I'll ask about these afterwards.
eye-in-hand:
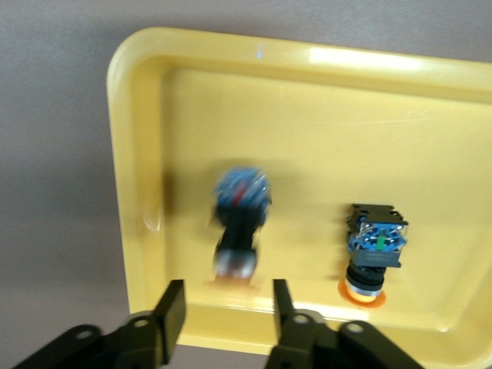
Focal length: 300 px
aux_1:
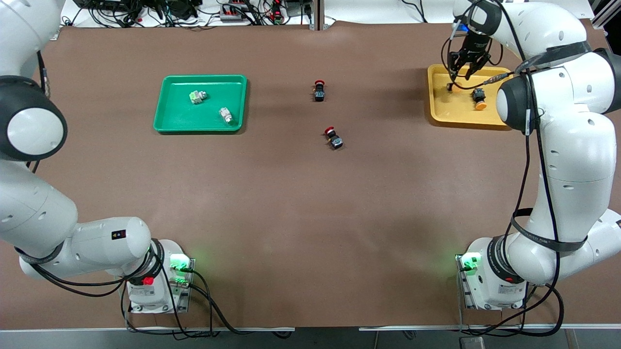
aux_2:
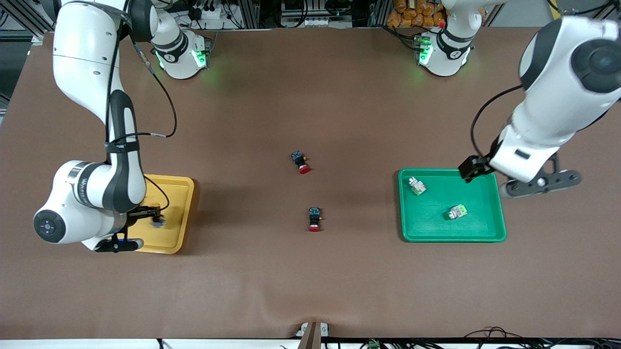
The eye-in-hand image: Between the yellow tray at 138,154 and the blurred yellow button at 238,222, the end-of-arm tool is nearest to the blurred yellow button.
